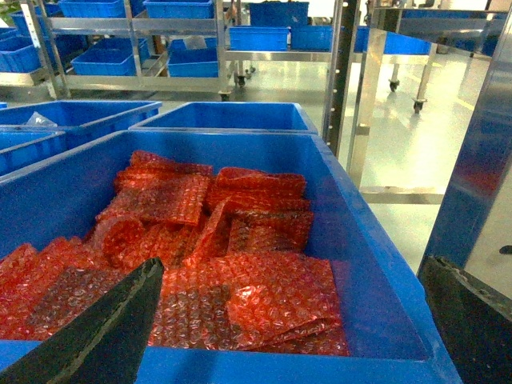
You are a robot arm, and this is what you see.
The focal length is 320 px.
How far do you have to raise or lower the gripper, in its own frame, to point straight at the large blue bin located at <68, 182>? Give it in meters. 0.113 meters down
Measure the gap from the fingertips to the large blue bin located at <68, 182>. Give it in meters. 0.392 meters
